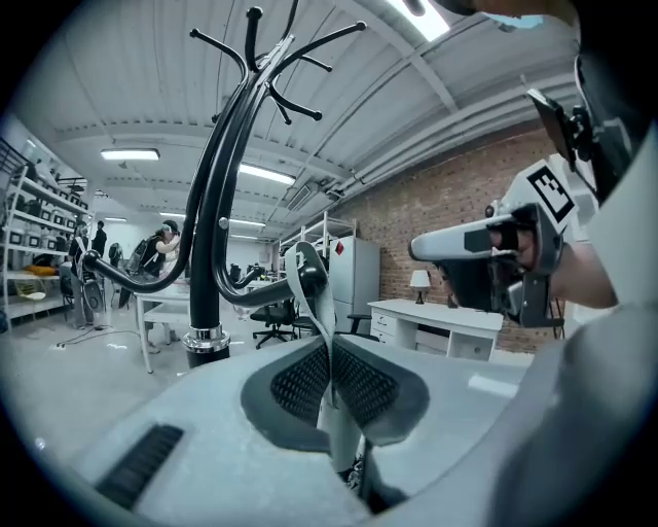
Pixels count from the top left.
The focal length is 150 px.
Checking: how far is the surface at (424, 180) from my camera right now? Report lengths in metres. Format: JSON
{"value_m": 1.703}
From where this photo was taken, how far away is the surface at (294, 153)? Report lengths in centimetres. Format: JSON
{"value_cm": 210.2}
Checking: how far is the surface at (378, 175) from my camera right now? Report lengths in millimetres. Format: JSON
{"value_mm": 2106}
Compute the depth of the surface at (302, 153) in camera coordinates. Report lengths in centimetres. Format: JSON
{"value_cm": 217.0}
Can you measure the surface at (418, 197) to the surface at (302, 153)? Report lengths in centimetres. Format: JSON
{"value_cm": 185.2}
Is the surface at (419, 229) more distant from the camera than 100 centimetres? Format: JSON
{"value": true}
